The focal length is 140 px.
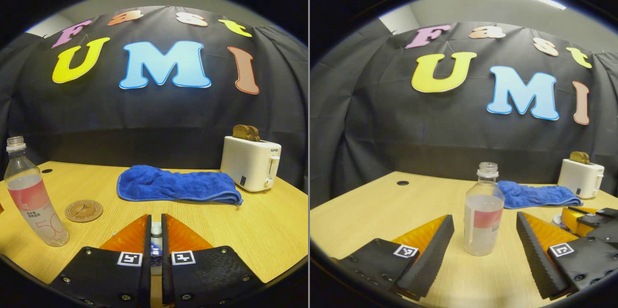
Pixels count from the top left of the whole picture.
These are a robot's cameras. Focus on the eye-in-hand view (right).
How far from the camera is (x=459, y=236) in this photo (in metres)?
0.251

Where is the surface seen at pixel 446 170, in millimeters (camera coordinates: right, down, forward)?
(-80, 83, 604)

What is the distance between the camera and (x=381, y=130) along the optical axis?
60.6 centimetres

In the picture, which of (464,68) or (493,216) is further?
(464,68)

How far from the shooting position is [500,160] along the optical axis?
56.5 cm

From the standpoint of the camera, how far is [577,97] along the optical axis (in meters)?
0.473

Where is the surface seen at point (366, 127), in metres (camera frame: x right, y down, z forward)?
(-0.559, -0.167, 0.615)

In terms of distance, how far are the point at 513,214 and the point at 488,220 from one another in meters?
0.217

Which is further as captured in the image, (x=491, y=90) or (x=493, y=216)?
(x=491, y=90)

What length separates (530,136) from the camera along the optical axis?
0.535m

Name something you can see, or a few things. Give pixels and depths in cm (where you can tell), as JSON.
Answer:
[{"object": "table", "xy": [377, 209], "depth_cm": 30.6}, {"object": "clear water bottle", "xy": [484, 213]}]

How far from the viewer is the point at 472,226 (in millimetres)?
176

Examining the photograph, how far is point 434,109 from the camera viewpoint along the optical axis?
564 millimetres

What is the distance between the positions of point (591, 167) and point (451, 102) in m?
0.649

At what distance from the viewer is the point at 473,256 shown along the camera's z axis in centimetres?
18.7

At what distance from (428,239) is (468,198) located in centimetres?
10.0

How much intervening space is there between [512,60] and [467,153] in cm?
56.5
